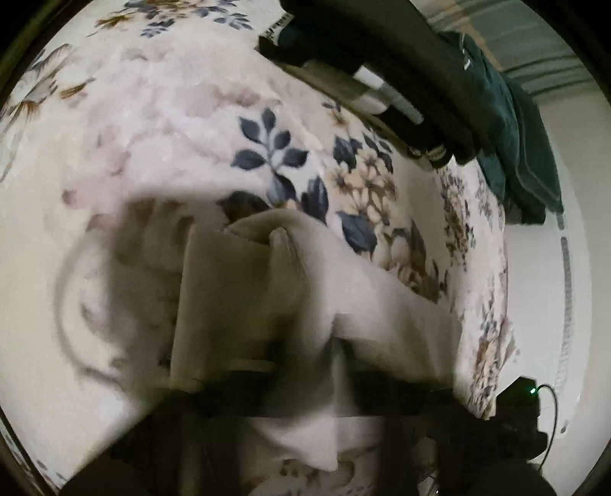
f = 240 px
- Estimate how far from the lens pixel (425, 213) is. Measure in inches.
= 11.2
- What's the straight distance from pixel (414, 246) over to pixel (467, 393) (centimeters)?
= 40.1
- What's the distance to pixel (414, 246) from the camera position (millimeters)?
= 256
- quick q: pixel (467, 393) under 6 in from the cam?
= No.
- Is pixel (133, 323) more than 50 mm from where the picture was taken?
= Yes.
